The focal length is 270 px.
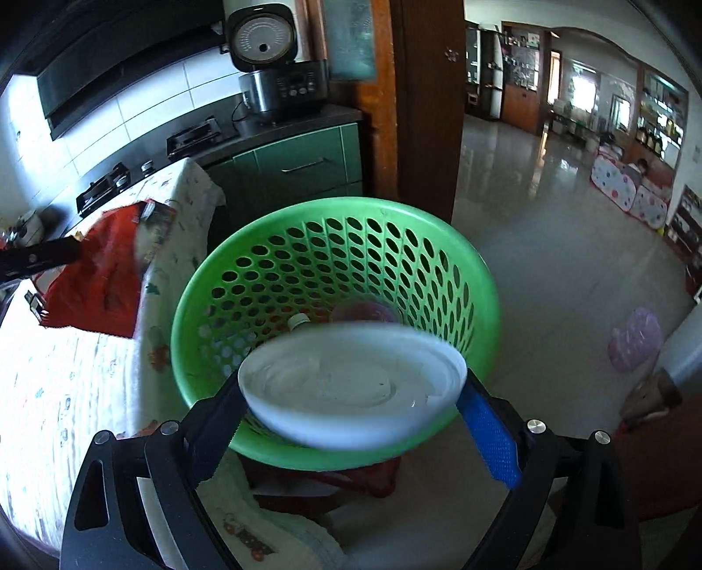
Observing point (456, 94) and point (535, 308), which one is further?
point (535, 308)

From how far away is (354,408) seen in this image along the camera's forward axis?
9.6 centimetres

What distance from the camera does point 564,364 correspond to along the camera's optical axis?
0.88 metres

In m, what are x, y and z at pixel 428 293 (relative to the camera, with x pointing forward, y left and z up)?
(0.295, -0.089, 0.006)

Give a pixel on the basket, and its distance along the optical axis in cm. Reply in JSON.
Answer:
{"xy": [483, 281], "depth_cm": 19.6}

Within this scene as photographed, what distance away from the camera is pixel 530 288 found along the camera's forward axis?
1159mm

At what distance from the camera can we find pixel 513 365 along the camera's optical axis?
36.13 inches

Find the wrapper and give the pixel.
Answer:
[101, 281]

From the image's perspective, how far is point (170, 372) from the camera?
18.2 centimetres

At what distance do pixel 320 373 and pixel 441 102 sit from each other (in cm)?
86.0

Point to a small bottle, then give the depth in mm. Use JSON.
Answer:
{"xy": [301, 320], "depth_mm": 357}

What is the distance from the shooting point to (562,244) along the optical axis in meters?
1.36

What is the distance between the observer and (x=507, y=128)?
3273 mm

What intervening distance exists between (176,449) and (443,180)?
39.22 inches

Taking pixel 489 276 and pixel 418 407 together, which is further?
pixel 489 276

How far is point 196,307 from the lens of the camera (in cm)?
22.2

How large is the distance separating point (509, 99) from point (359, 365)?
520.1 cm

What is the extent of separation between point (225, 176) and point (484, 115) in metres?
4.80

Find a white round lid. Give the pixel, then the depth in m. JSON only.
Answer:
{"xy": [351, 386], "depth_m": 0.105}

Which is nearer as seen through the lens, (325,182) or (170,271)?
(170,271)

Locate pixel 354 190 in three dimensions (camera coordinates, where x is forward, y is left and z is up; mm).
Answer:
(876, -15, 370)
